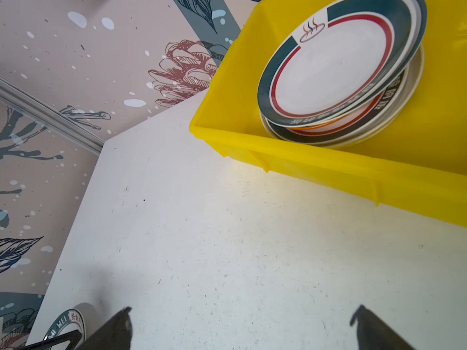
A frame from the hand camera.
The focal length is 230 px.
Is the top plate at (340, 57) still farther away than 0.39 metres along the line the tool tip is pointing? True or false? False.
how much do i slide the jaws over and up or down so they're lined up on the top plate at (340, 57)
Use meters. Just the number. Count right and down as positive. (0.121, -0.100)
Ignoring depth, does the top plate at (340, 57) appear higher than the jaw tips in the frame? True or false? True.
